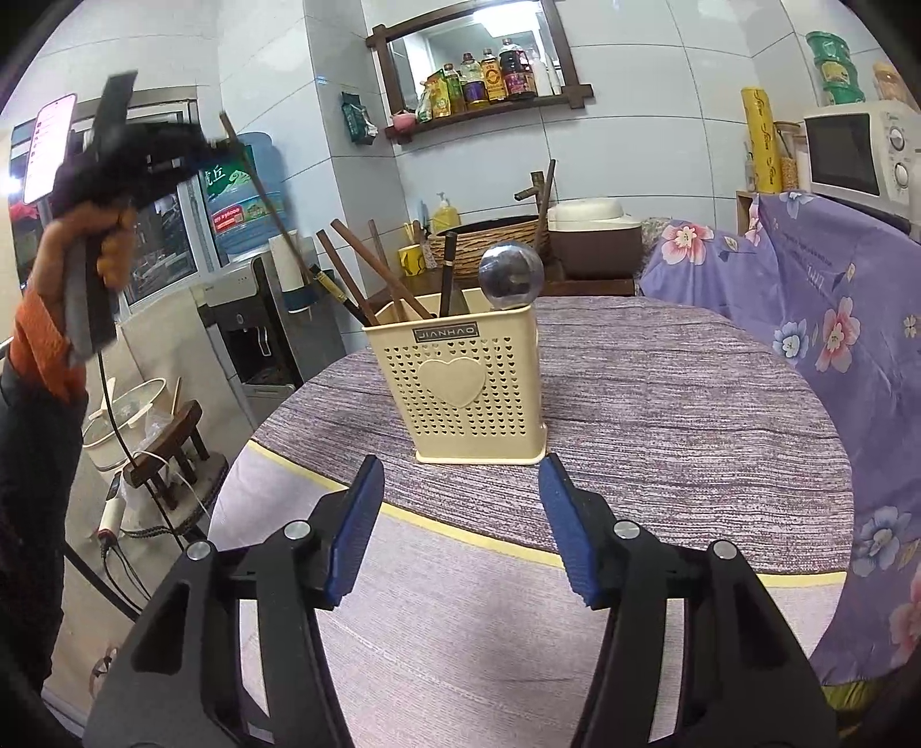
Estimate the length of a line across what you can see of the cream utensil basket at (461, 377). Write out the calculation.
Physical span ≈ 13.3 cm
Edge pixels: (389, 386), (538, 373)
Apparent span = sqrt((538 - 389)^2 + (386 - 373)^2) = 150 px
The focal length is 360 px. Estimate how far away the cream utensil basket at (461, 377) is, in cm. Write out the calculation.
Distance from the camera = focal length * physical span / apparent span = 360 * 13.3 / 150 = 31.9 cm
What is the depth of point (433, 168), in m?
1.204
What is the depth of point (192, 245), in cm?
93.2
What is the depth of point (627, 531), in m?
0.075
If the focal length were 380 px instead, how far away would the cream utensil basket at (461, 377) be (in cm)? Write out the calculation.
Distance from the camera = focal length * physical span / apparent span = 380 * 13.3 / 150 = 33.7 cm
